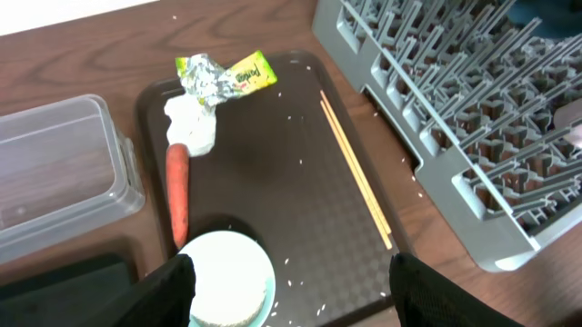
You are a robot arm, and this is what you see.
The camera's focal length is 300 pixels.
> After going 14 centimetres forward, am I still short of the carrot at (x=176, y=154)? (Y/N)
Y
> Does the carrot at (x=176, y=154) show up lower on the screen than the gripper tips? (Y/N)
N
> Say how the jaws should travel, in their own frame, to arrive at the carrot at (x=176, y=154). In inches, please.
Left: 6.1 inches / down: 3.5 inches / forward: 11.2 inches
